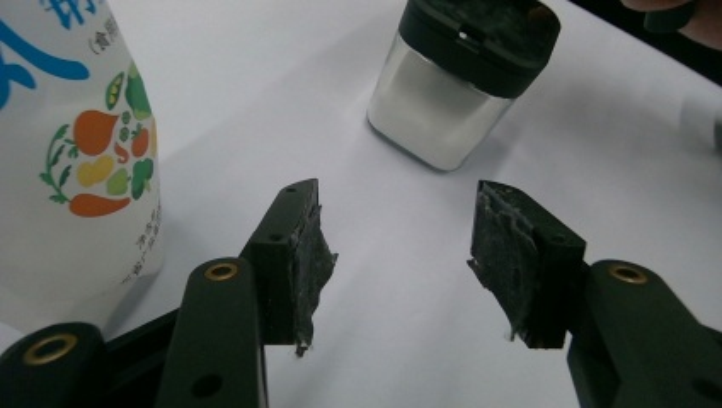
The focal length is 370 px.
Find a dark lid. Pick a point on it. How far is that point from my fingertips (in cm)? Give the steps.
Where the fingertips would meet: pixel (394, 210), depth ≈ 11.2 cm
Dark lid: pixel (487, 38), depth ≈ 16.9 cm
Ahead = object depth - fingertip depth = 16.9 - 11.2 = 5.7 cm
Right of the fingertips ≈ 4.8 cm
Down from the fingertips ≈ -7.8 cm
Total distance = sqrt(ahead^2 + right^2 + down^2) = sqrt(5.7^2 + 4.8^2 + (-7.8)^2) = 10.8 cm
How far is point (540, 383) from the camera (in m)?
0.179
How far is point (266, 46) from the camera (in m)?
0.257
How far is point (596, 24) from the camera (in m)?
0.421
